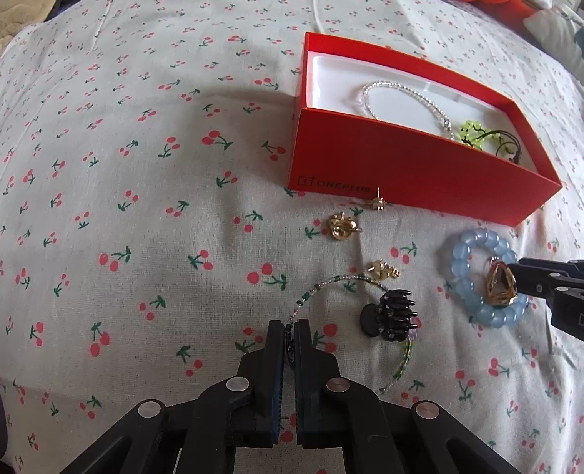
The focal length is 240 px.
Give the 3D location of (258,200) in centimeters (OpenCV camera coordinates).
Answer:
(-1.8, -2.0, 15.0)

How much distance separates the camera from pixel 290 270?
136 mm

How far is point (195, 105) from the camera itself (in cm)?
17.8

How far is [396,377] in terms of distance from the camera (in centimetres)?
11.5

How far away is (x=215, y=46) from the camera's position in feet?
0.722

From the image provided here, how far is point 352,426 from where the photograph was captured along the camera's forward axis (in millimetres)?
58

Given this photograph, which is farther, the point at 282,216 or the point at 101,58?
the point at 101,58

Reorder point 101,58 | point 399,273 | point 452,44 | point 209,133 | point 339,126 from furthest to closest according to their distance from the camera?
point 452,44, point 101,58, point 209,133, point 399,273, point 339,126

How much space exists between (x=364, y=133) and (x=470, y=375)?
0.448 ft

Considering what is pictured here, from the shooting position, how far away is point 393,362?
0.119m

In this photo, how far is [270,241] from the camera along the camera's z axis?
14.1cm

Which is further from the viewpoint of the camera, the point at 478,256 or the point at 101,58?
the point at 101,58

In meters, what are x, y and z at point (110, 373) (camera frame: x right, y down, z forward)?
(-0.087, 0.064, 0.103)

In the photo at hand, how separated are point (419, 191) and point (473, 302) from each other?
74mm

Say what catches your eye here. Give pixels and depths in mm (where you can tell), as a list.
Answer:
- thin multicolour bead bracelet (319, 286)
- red box (408, 172): 137 mm
- gold ring (500, 285)
- cherry-print cloth (138, 183): 147 mm
- pale blue bead bracelet (465, 269)

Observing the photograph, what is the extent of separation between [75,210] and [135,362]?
0.102 metres

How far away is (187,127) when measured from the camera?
0.548 ft

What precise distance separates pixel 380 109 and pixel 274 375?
150 millimetres
